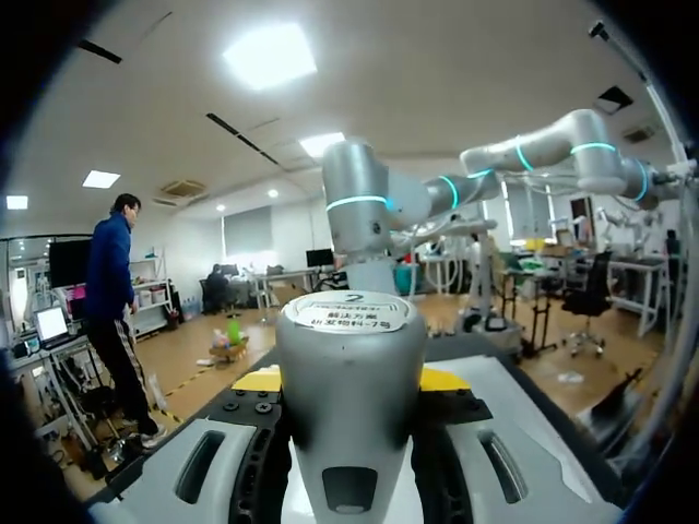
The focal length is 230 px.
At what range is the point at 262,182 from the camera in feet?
12.613

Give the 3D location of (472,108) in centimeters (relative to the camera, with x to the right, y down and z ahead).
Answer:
(141.8, -196.3, 202.7)

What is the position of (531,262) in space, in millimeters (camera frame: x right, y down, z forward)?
(3150, -140, 3270)

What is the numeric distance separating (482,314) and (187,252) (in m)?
5.618

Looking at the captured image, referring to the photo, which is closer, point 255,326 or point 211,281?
point 255,326

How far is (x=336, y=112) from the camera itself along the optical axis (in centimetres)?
219.0

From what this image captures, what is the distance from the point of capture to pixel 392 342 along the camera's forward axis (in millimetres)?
68

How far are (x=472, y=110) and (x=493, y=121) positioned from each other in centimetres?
45.8

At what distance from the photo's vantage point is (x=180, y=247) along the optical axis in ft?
13.435

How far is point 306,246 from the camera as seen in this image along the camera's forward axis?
5.165m

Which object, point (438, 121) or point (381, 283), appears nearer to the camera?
point (381, 283)

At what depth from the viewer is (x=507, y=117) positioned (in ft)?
6.708

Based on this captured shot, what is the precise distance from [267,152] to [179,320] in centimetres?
387.6

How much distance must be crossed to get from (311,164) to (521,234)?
14.077 ft

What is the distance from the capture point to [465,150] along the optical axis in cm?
328.9

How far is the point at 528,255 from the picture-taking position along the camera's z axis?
140.98 inches

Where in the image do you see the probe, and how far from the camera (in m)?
(353,370), 0.065 m

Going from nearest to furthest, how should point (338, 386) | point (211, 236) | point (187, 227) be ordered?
1. point (338, 386)
2. point (187, 227)
3. point (211, 236)
